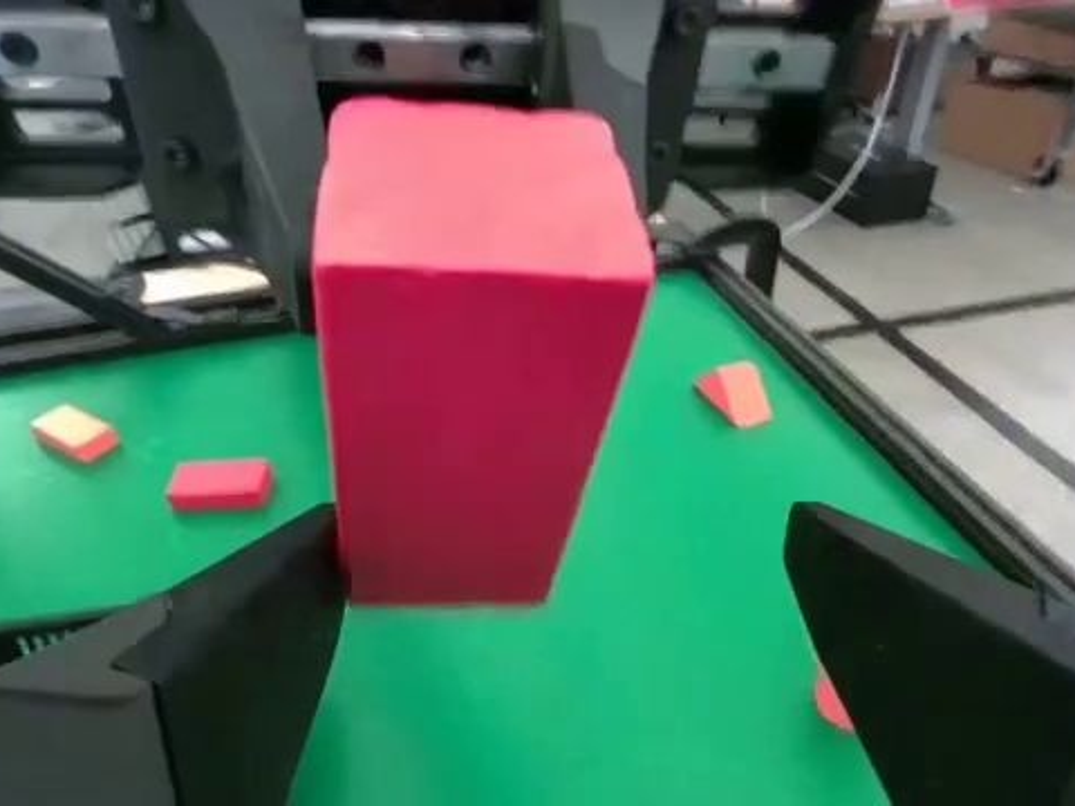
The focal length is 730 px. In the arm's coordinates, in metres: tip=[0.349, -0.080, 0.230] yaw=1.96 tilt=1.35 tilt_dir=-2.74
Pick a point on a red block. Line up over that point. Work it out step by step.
Red block: at (482, 260)
Spot straight below the gripper: (571, 532)
Error right in the picture ≈ -0.008 m
Error up in the picture ≈ -0.024 m, after correcting for the viewing angle (in raw pixels, the point is above the landing spot)
Picture right, in the arm's axes = (cos(yaw), sin(yaw)) = (cos(1.96), sin(1.96)) = (-0.379, 0.925)
Picture up, in the arm's axes = (-sin(yaw), cos(yaw)) = (-0.925, -0.379)
Move = error right · picture right + error up · picture up = -0.008 · (-0.379, 0.925) + (-0.024) · (-0.925, -0.379) = (0.025, 0.002) m
Target = tip + move = (0.349, -0.080) + (0.025, 0.002) = (0.374, -0.078) m
Length of the move = √(0.025² + 0.002²) = 0.025 m
Lined up before moving (within 0.02 m)? 0.025 ≥ 0.02, so no
